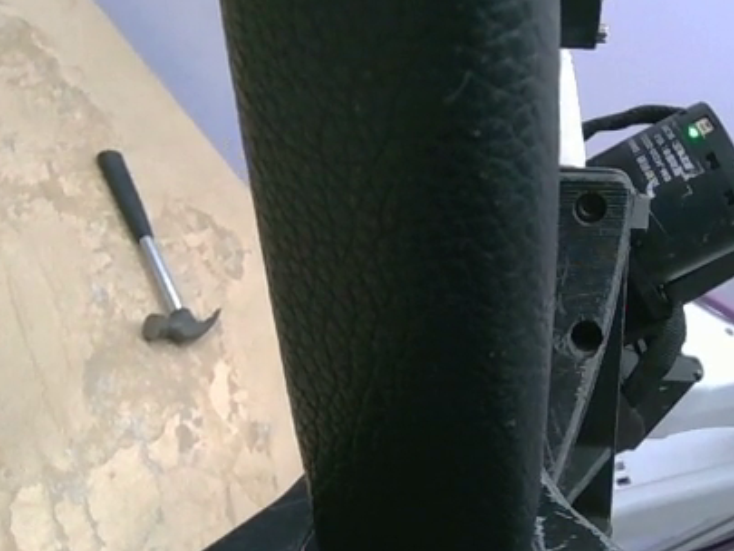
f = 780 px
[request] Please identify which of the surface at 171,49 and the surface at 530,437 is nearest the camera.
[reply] The surface at 530,437.
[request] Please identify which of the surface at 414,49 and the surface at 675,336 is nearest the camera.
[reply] The surface at 414,49.
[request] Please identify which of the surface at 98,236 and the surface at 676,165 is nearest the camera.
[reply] The surface at 676,165.
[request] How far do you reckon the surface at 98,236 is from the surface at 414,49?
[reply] ~54.9 cm.
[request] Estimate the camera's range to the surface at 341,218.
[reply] ~7.3 cm.
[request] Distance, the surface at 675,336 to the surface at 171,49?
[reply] ~59.7 cm.
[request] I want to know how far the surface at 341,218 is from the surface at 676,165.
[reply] ~22.4 cm.
